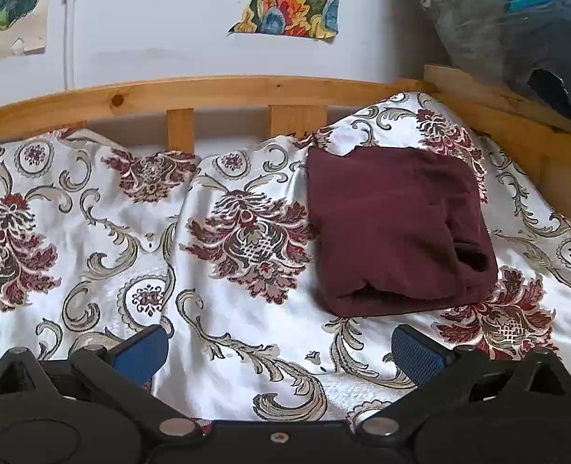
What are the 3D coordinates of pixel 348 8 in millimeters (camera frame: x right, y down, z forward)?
(140, -490, 636)

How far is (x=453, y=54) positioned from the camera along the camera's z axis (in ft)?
1.93

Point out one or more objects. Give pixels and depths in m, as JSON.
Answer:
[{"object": "wooden bed rail", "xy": [182, 100], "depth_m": 0.537}, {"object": "floral bedspread", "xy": [43, 248], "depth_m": 0.334}, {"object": "dark maroon garment", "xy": [396, 225], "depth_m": 0.355}]

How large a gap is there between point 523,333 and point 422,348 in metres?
0.29

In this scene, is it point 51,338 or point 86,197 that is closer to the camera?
point 51,338

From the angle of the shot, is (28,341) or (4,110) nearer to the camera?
(28,341)

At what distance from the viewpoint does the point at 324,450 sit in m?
0.05

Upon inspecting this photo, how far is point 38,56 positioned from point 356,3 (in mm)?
654

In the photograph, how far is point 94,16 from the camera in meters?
0.46

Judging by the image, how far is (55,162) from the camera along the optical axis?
419 millimetres

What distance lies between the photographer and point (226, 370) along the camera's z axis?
272mm

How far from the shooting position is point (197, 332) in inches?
11.61

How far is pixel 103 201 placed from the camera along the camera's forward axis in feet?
1.47

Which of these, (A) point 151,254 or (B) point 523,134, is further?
(B) point 523,134

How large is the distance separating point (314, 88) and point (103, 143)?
393 millimetres

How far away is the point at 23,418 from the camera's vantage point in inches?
1.89

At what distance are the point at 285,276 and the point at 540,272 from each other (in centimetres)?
31.4

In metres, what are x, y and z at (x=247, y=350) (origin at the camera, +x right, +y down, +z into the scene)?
(-0.034, 0.106, 0.299)
